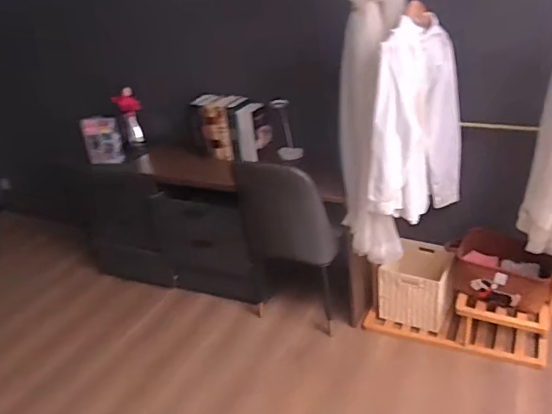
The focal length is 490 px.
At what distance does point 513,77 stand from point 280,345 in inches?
57.41

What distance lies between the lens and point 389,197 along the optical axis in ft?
6.028

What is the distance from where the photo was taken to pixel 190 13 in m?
2.405

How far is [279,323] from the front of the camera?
2315 millimetres

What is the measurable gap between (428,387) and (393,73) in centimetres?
117.4

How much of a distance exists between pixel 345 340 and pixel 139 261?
1.147 m

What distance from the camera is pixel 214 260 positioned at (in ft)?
8.208

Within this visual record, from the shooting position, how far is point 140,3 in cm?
240.8

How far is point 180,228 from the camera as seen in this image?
247.5cm

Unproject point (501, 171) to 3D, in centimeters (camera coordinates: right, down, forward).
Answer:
(93.0, -14.6, 193.0)

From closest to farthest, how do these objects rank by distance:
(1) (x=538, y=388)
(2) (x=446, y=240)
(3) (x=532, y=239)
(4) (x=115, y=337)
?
(3) (x=532, y=239), (1) (x=538, y=388), (2) (x=446, y=240), (4) (x=115, y=337)

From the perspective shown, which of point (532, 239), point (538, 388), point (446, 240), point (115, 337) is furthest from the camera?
point (115, 337)

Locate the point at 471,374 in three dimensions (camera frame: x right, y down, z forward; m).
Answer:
(0.765, 0.656, 1.800)

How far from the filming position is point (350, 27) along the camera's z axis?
5.606 feet

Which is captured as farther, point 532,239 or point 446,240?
point 446,240

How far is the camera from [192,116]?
2.517m

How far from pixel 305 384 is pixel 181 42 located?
1.698 metres

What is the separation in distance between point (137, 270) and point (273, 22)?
55.97 inches

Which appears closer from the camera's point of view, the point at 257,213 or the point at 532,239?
the point at 532,239

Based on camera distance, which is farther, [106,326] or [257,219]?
[106,326]

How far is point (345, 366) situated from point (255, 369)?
0.388m

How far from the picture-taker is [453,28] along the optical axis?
1.787 metres

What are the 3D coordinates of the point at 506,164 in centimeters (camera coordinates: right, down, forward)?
(93.7, -17.1, 190.6)
